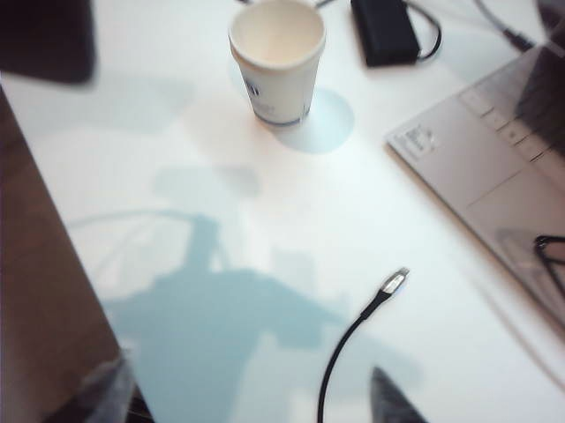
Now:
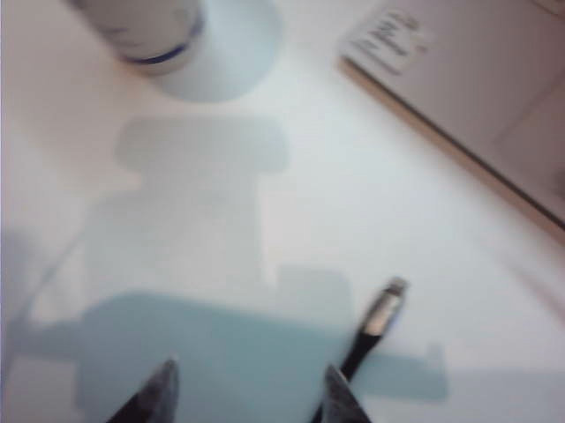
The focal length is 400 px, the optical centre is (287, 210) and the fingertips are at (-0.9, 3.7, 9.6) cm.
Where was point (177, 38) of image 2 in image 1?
[296, 116]
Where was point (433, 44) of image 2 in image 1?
[439, 147]
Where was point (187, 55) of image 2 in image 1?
[298, 125]
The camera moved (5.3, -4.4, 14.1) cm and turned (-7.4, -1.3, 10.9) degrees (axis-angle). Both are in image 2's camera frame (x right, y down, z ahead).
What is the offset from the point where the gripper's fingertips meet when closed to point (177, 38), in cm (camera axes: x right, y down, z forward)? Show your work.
Same point in image 1: (296, 116)
Lens distortion: small
Without the rotation = (296, 116) rotated by (7.4, 1.3, -10.9) degrees = (282, 59)
Parallax in x = 282 - 177 = 105 px
Pixels from centre = 282 - 287 = -5 px
Depth = (focal length * move right - pixels from centre * move ahead) / parallax = (400 * 5.3 - (-5) * 14.1) / 105 = (2120 - (-70.5)) / 105 = 2190.5 / 105 = 20.9 cm
Right of the camera = (x - centre x) * depth / focal length = (177 - 287) * 20.9 / 400 = -5.7 cm
Down from the camera = (y - centre y) * depth / focal length = (38 - 210) * 20.9 / 400 = -9.0 cm
From the fingertips = (right, down, depth) - fingertips = (-5.7, -9.0, 20.9) - (-0.9, 3.7, 9.6) = (-4.8, -12.7, 11.3) cm
Would closing now pinch that exact spot? no
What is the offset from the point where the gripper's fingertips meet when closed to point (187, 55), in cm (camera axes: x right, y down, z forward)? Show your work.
Same point in image 1: (298, 125)
Lens distortion: small
Without the rotation = (298, 125) rotated by (7.4, 1.3, -10.9) degrees = (286, 68)
Parallax in x = 286 - 187 = 99 px
Pixels from centre = 286 - 287 = -1 px
Depth = (focal length * move right - pixels from centre * move ahead) / parallax = (400 * 5.3 - (-1) * 14.1) / 99 = (2120 - (-14.1)) / 99 = 2134.1 / 99 = 21.6 cm
Right of the camera ~ -5.3 cm
Down from the camera ~ -8.2 cm
From the fingertips = (right, down, depth) - fingertips = (-5.3, -8.2, 21.6) - (-0.9, 3.7, 9.6) = (-4.4, -11.9, 12.0) cm
Would closing now pinch that exact spot? no
